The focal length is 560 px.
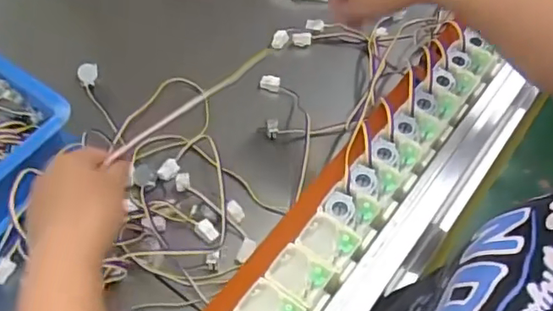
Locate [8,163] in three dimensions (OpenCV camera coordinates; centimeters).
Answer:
(-26.5, 0.8, 55.6)

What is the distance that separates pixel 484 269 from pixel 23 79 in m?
0.511

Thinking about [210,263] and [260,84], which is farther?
[260,84]

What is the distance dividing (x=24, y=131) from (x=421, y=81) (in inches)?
16.08

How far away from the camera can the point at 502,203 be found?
1499 millimetres

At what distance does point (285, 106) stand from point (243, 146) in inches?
3.10

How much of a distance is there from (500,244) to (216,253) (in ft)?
1.076

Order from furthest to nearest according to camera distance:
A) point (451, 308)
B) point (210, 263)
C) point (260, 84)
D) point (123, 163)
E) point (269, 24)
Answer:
point (269, 24)
point (260, 84)
point (210, 263)
point (123, 163)
point (451, 308)

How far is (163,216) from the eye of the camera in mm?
601

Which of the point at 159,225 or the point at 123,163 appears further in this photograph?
the point at 159,225

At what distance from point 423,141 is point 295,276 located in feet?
0.559

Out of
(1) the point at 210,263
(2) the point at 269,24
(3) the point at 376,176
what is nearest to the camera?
(3) the point at 376,176

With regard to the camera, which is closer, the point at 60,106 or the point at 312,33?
the point at 60,106

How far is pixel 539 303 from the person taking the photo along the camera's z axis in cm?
26.3

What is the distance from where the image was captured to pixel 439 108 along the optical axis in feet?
1.715

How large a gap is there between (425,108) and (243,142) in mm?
276

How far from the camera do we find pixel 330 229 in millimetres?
461

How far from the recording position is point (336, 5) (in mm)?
533

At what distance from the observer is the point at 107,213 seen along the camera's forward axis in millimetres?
373

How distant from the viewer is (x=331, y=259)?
0.439 metres

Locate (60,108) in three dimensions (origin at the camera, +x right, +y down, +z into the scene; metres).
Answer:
(-0.225, -0.049, 0.586)

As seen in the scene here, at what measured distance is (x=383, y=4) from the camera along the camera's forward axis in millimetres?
502

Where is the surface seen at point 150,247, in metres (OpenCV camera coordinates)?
(-0.128, 0.093, 0.570)
